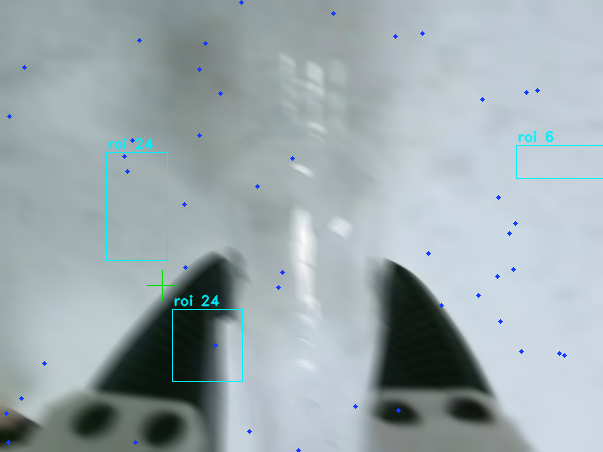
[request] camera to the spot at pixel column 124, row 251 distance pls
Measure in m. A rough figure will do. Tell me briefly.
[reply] About 0.18 m.
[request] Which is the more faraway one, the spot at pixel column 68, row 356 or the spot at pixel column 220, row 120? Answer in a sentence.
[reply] The spot at pixel column 68, row 356 is the more distant one.
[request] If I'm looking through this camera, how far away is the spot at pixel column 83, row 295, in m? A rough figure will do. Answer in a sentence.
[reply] That's 0.19 m.
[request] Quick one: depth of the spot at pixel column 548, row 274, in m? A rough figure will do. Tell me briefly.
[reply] Close to 0.18 m.
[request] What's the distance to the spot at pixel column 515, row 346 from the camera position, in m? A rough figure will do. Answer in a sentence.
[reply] That's 0.20 m.
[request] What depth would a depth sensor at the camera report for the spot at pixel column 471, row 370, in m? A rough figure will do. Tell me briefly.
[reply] Roughly 0.09 m.
